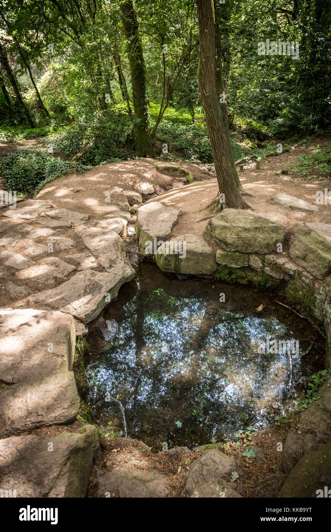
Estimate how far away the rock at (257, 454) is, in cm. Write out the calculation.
Edges: (240, 449), (265, 459)
True span ≈ 27.4 cm
Span in pixels = √((265 - 240)² + (459 - 449)²) = 27 px
Focal length ≈ 280 px
Distance = focal length · true span / span in pixels = 280 · 27.4 / 27 = 284.1 cm
